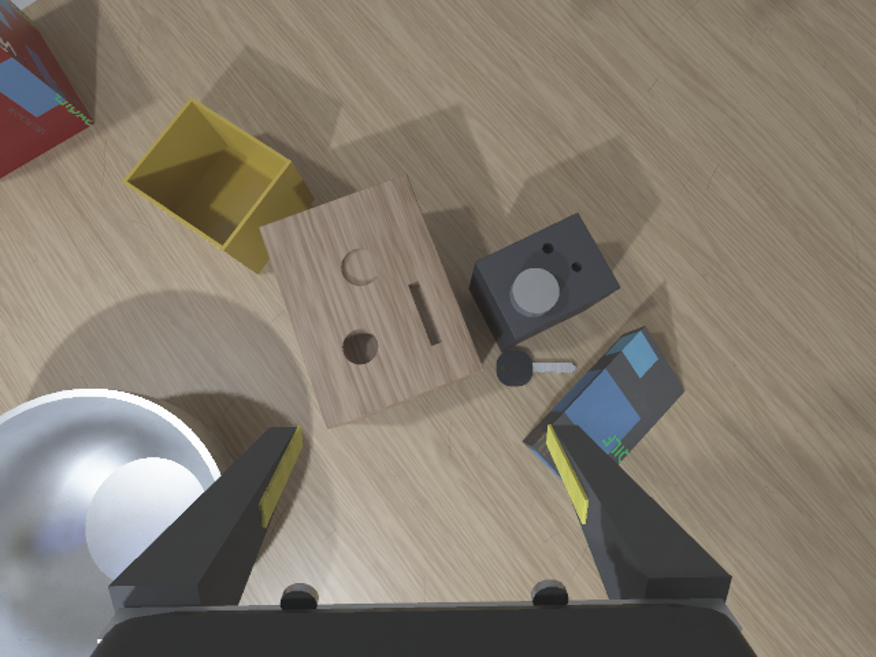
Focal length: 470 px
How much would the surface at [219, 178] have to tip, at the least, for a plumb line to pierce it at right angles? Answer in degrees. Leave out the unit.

0

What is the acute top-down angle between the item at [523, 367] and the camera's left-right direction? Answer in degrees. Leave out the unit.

0

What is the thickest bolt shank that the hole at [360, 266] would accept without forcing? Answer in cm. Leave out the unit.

2.2

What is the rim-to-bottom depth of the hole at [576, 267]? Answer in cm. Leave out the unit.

0.8

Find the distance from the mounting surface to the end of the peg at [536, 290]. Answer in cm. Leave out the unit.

1.1

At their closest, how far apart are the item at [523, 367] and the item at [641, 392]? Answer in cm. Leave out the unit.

0.7

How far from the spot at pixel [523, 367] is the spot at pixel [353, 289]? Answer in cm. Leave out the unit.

12.5

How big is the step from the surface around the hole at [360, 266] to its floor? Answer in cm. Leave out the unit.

0.3

